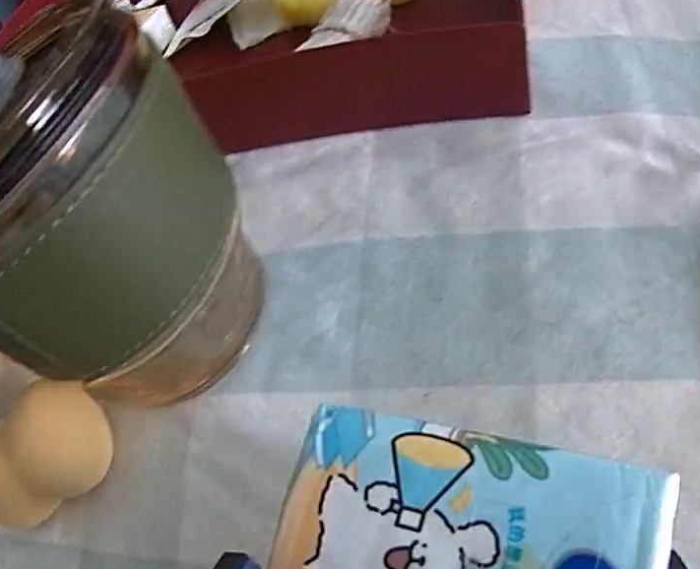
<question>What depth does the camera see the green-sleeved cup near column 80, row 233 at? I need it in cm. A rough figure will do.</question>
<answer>12 centimetres</answer>
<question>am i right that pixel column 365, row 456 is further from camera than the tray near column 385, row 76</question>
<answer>no</answer>
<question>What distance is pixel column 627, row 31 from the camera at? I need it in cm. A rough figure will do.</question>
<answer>23 centimetres</answer>
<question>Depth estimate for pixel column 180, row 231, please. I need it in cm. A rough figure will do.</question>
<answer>14 centimetres</answer>
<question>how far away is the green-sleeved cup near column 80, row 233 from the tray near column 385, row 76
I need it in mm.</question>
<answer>126 millimetres</answer>
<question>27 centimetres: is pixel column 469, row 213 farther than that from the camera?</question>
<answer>no</answer>
